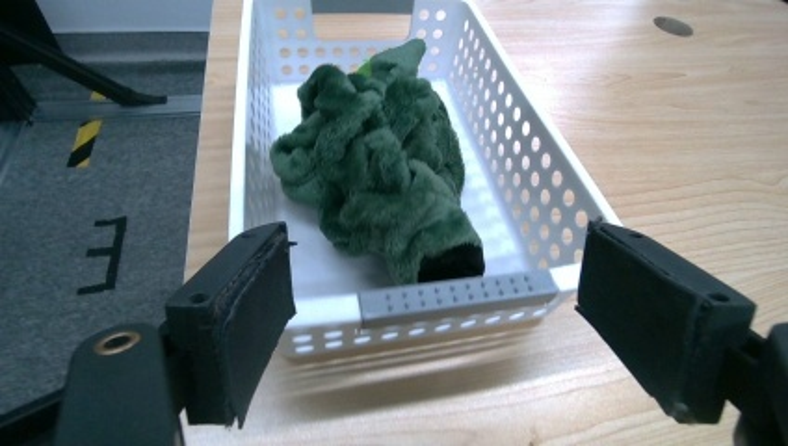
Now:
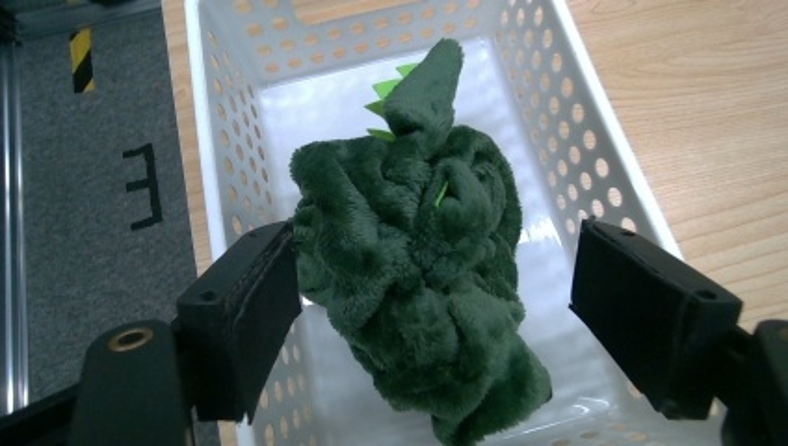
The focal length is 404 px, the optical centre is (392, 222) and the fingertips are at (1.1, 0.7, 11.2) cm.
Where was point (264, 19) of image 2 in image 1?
[291, 27]
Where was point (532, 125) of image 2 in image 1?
[479, 132]
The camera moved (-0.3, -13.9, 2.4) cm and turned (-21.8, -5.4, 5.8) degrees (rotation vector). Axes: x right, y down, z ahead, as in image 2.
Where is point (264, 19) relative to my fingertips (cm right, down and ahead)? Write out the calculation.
Same point in image 1: (291, 27)
Lens distortion: small
Without the rotation = (291, 27) rotated by (21.8, 5.4, -5.8) degrees = (272, -195)
Shift in y = -195 − 19 = -214 px
Pixels from centre = -195 − 222 = -417 px
Depth = (focal length × move down − pixels from centre × move ahead) ÷ shift = (404 × (-13.9) − (-417) × 2.4) ÷ (-214) = (-5615.6 − (-1000.8)) ÷ (-214) = -4614.8 ÷ (-214) = 21.6 cm
Right of the camera ≈ -6.9 cm
Down from the camera ≈ -11.0 cm
From the fingertips = (right, down, depth) − fingertips = (-6.9, -11.0, 21.6) − (1.1, 0.7, 11.2) = (-8.0, -11.7, 10.4) cm
Between the fingers? no
